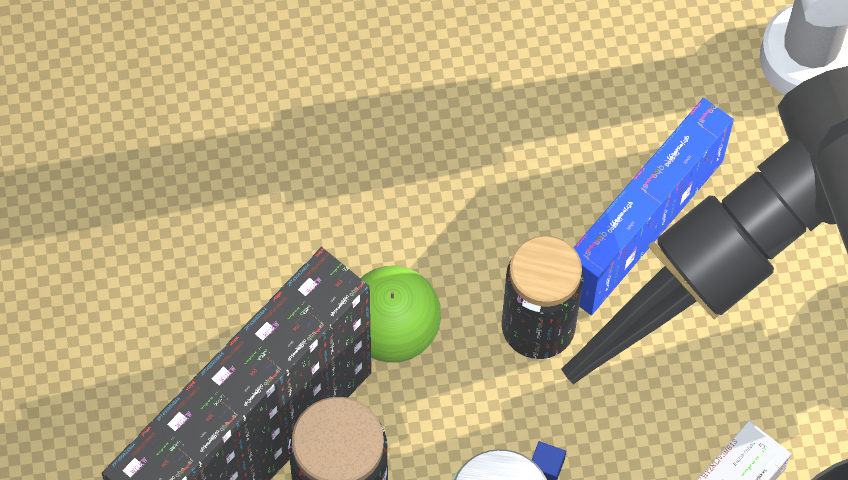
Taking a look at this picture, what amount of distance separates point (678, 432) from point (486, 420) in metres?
0.167

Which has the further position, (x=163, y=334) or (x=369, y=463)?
(x=163, y=334)

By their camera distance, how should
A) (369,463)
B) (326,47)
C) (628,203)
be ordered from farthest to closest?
(326,47)
(628,203)
(369,463)

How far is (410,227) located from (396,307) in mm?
134

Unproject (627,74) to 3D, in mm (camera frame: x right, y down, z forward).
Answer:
(187, -152, 2548)

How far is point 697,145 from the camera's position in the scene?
242.1 cm

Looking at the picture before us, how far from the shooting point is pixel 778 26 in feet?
8.301

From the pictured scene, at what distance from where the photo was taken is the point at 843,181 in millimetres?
2134

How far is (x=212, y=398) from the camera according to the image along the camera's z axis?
2.204 metres

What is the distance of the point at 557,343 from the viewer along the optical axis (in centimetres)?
240.4

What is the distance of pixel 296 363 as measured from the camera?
2220 mm

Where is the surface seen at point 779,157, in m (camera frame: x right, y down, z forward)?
(0.291, -0.068, 2.268)

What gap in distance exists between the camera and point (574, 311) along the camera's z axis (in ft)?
7.753

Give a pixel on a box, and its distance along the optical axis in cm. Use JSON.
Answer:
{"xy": [651, 201], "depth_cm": 239.9}

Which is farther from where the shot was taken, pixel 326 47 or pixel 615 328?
pixel 326 47

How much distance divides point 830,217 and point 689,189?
213mm

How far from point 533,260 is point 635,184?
13.8 cm

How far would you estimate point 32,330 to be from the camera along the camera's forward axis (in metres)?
2.442
